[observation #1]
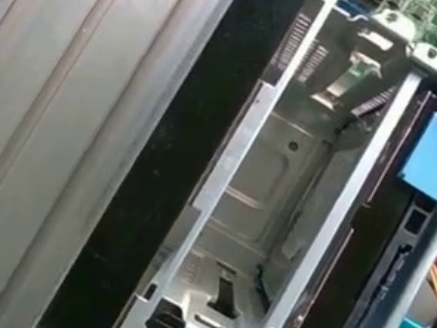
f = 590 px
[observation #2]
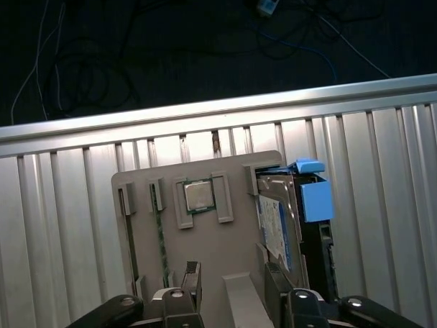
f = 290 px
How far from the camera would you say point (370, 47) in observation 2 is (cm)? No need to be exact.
roughly 122 centimeters

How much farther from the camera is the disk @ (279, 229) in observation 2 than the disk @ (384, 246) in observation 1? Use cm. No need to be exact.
5 centimeters

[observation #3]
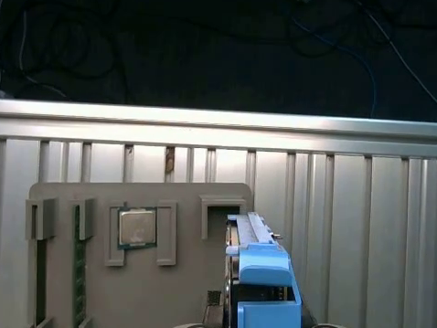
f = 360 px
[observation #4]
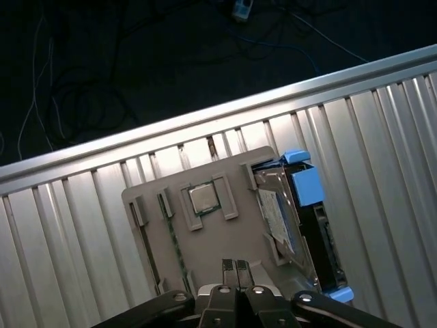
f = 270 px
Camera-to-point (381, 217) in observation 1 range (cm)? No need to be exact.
roughly 20 centimeters

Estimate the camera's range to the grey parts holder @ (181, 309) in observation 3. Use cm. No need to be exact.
roughly 34 centimeters

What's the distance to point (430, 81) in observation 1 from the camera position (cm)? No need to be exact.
roughly 19 centimeters

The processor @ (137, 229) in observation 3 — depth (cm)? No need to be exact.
roughly 34 centimeters

